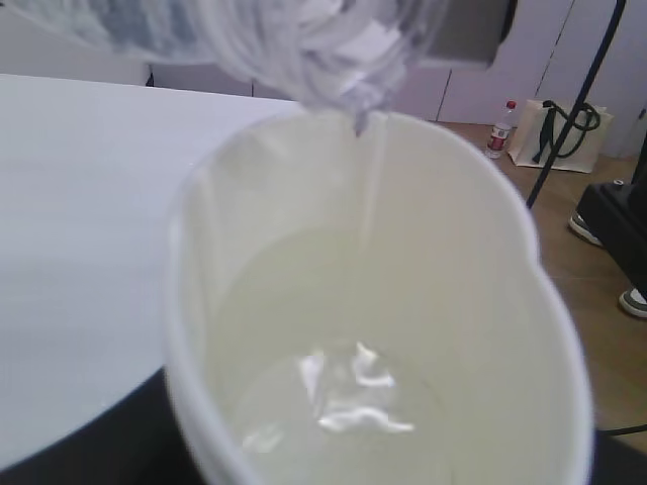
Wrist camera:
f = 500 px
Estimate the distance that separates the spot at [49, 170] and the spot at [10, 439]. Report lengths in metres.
0.19 m.
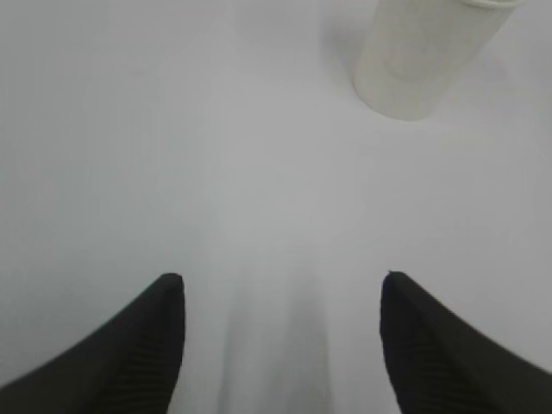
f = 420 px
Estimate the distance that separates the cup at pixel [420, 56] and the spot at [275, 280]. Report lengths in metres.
0.13 m.
